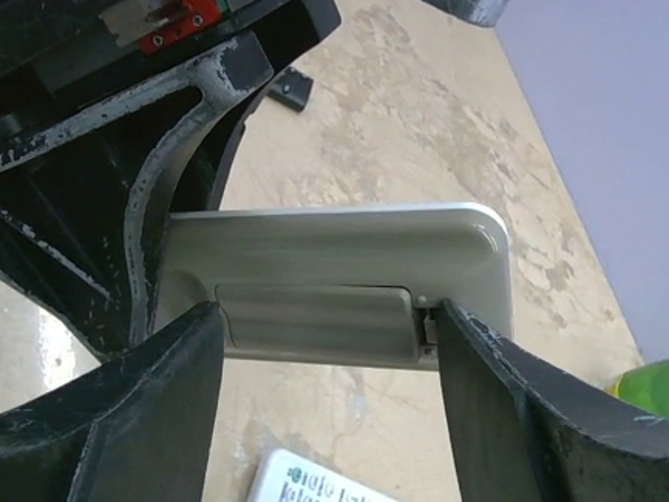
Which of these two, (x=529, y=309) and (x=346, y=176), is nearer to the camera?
(x=346, y=176)

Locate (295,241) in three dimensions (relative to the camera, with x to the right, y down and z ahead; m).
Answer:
(-0.010, -0.002, 0.158)

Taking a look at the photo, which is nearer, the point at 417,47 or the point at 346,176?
the point at 346,176

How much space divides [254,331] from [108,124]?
70mm

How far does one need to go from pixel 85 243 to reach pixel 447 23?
2.140 feet

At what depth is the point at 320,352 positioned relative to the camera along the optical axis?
0.166 metres

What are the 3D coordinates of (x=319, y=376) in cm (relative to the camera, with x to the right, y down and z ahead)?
(-1.1, 8.6, 42.1)

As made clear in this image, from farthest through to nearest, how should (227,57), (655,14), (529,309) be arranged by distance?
(655,14), (529,309), (227,57)

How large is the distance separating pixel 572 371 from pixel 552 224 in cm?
16.3

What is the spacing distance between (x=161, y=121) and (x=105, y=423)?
66 mm

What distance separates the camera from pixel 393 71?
2.036 feet

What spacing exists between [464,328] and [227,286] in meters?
0.071

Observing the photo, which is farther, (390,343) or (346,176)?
(346,176)

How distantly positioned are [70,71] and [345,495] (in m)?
0.312

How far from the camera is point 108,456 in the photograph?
7.5cm

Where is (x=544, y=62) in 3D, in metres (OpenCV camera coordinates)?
(0.250, -0.225, 0.717)

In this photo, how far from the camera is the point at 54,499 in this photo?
6.1 cm

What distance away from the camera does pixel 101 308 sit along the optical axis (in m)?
0.171

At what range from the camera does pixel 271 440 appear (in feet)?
1.253

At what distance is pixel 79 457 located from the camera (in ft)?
0.218

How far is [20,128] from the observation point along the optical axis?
0.126 m

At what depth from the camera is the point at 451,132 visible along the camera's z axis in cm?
62.5

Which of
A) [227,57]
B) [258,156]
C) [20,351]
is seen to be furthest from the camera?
[258,156]
